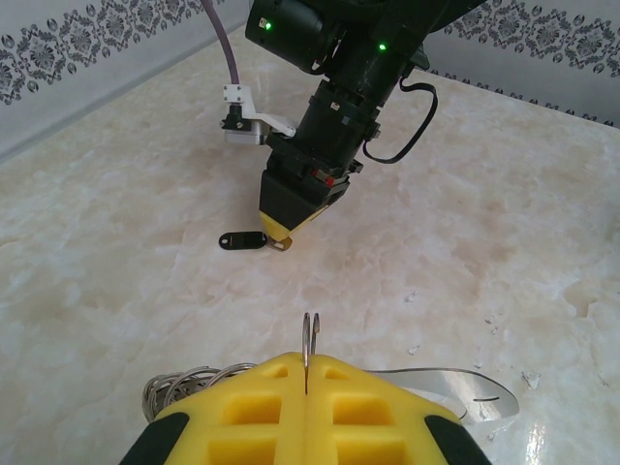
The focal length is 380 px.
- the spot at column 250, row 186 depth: 44.4 cm
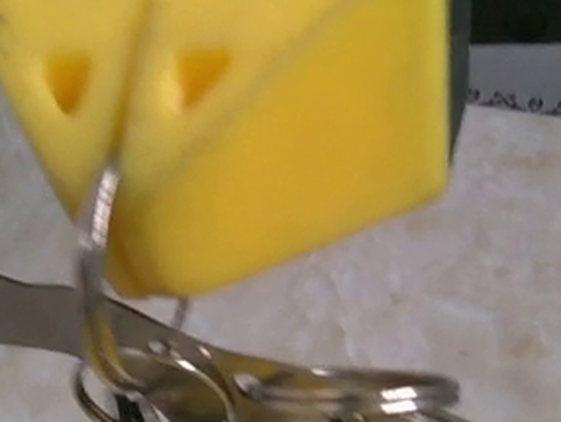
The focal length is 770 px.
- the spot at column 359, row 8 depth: 6.6 cm
